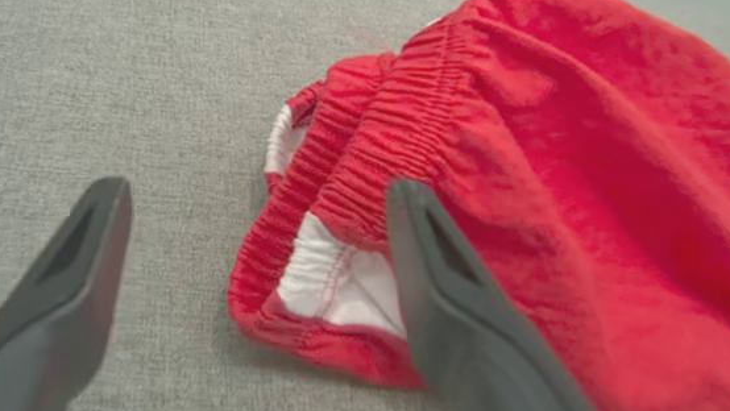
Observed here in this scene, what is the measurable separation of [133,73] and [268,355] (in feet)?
0.393

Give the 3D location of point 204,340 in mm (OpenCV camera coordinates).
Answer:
(-41, 35, 167)

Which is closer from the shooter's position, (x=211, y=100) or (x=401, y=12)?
(x=211, y=100)

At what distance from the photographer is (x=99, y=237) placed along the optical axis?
0.275ft

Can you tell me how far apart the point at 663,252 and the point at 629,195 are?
0.021 meters

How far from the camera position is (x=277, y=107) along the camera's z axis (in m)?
0.239

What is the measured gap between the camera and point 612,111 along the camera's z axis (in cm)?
17.5

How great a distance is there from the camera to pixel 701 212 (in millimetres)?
188

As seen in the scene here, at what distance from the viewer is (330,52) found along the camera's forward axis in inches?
10.84

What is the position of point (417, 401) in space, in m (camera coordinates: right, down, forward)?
(0.013, 0.051, 0.178)

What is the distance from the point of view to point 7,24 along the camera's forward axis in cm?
22.4

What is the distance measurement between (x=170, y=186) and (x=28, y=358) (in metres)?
0.133

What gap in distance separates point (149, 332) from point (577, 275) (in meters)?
0.105

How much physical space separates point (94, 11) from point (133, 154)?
0.088 metres

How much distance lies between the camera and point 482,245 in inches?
6.25

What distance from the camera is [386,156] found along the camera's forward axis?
151 mm

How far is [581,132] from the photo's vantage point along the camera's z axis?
17.8 cm

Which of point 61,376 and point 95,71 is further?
point 95,71

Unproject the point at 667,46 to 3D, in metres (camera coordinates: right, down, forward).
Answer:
(0.084, -0.045, 0.196)

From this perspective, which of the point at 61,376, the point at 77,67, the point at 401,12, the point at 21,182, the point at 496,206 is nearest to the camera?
the point at 61,376

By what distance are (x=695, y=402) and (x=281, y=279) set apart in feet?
0.366

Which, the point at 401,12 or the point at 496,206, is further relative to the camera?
the point at 401,12

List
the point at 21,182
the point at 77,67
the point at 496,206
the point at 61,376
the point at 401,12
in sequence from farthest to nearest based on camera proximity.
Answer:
the point at 401,12, the point at 77,67, the point at 21,182, the point at 496,206, the point at 61,376
